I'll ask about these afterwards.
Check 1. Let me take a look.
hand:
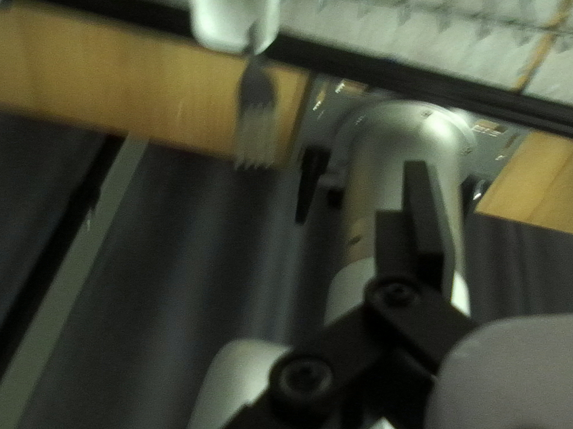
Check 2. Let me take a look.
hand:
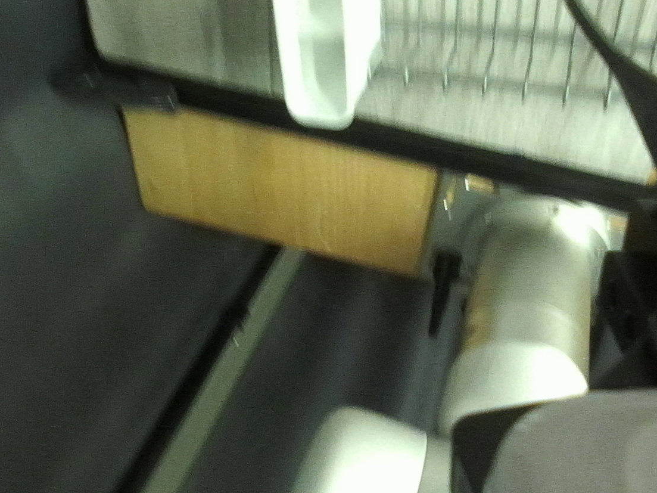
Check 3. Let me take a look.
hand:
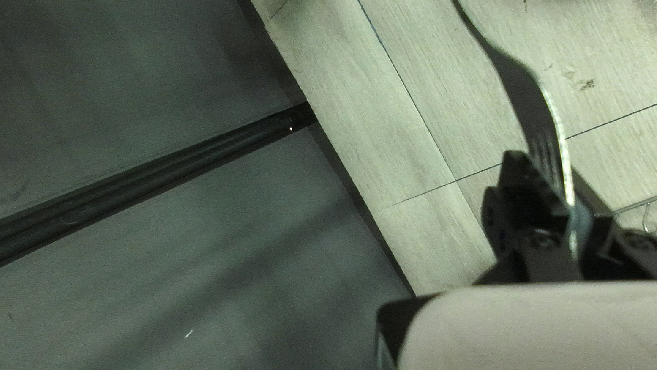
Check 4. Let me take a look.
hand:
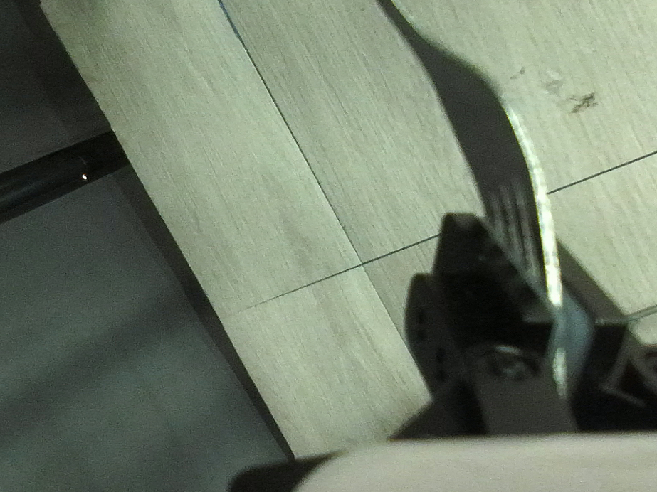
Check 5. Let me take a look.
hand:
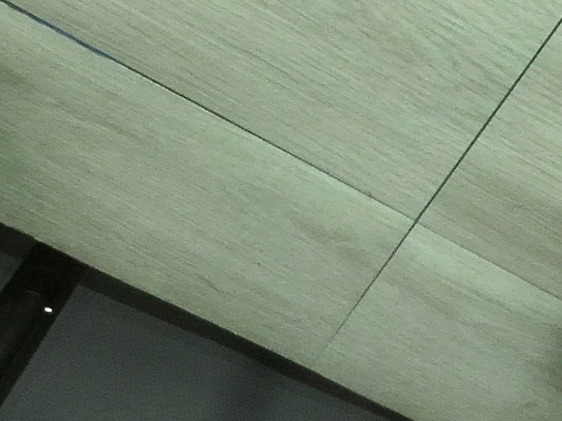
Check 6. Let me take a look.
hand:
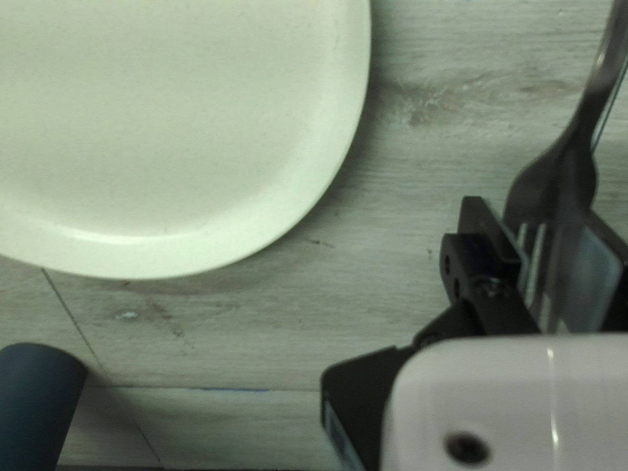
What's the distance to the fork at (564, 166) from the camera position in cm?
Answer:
~12.4 centimeters
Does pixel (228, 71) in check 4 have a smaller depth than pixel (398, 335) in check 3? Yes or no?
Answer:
no
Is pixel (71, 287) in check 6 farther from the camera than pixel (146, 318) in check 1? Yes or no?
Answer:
no
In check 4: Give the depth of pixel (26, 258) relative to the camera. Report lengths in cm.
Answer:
~61.9 centimeters
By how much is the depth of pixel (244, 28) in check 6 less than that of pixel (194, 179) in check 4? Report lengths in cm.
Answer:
42.0 centimeters
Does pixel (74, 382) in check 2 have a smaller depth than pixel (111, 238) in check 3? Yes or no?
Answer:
no
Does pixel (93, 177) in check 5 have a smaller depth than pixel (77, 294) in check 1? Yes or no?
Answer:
yes
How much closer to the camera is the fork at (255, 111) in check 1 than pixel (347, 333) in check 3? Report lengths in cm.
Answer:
12.1 centimeters
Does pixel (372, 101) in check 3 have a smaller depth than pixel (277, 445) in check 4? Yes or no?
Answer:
yes
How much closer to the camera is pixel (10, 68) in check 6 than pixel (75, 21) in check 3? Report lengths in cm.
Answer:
35.8 centimeters
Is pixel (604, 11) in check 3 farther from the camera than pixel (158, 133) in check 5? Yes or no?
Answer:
no
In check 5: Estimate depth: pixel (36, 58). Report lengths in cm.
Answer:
~55.5 centimeters
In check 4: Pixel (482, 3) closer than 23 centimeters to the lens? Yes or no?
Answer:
no
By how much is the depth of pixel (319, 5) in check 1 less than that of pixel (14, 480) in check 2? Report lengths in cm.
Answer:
14.7 centimeters
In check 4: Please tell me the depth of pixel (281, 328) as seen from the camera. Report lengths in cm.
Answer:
~62.8 centimeters
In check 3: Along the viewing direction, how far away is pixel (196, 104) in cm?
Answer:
~65.1 centimeters
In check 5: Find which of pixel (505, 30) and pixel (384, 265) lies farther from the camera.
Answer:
pixel (384, 265)
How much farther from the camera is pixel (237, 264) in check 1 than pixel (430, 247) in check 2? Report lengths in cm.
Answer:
16.4 centimeters
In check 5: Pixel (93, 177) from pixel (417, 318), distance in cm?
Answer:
~20.7 centimeters
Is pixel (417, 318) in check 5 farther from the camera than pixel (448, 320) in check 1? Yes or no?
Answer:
yes
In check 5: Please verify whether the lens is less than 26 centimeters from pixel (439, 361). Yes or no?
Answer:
no
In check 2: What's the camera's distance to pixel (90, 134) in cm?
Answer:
~60.9 centimeters
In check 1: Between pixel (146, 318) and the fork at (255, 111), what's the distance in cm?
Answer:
~30.6 centimeters
